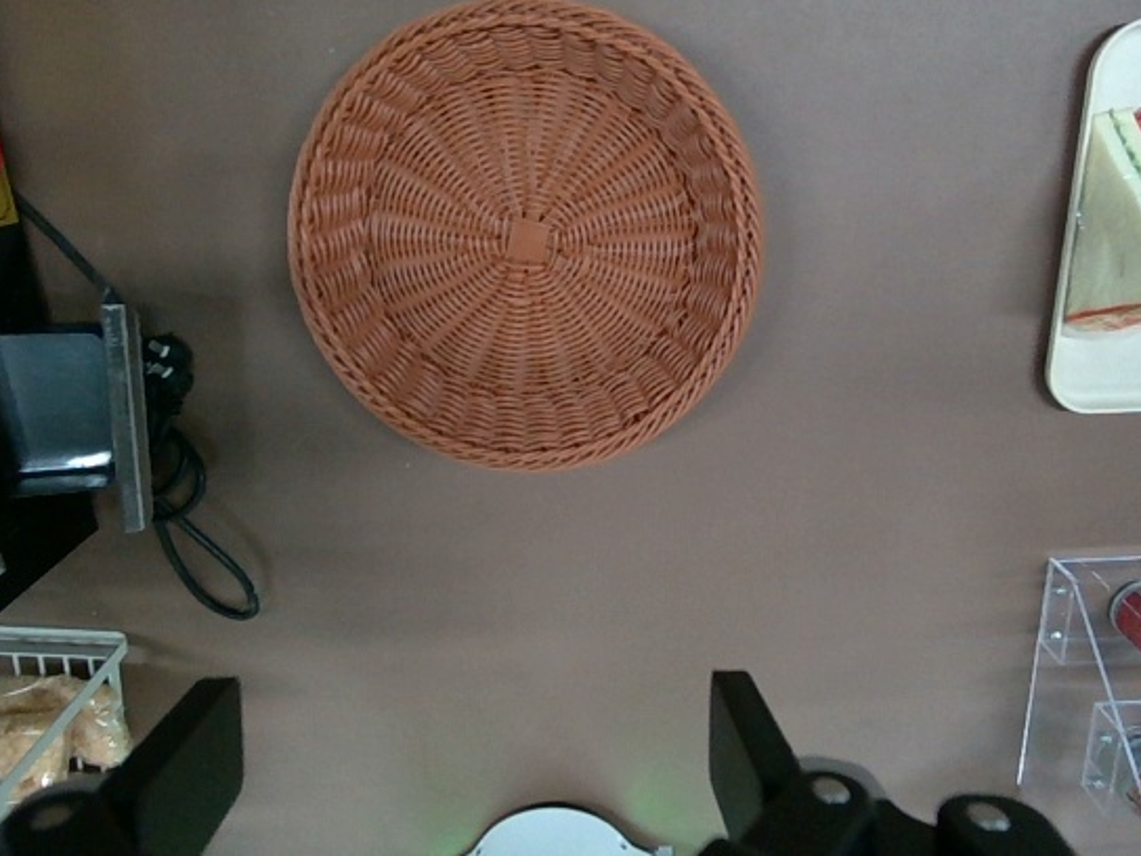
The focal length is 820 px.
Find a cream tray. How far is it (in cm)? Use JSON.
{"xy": [1093, 374], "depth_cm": 58.2}
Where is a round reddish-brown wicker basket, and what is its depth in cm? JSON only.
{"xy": [527, 231], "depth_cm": 54.0}
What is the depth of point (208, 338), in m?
0.575
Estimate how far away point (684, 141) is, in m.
0.507
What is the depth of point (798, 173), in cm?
54.4
